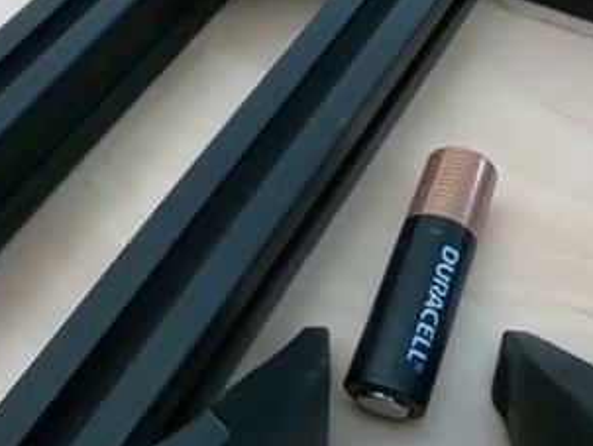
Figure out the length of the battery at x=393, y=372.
I'd put the battery at x=393, y=372 at 1.9 in.
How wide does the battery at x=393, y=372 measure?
Close to 0.5 in.
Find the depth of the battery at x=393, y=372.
3.8 in.
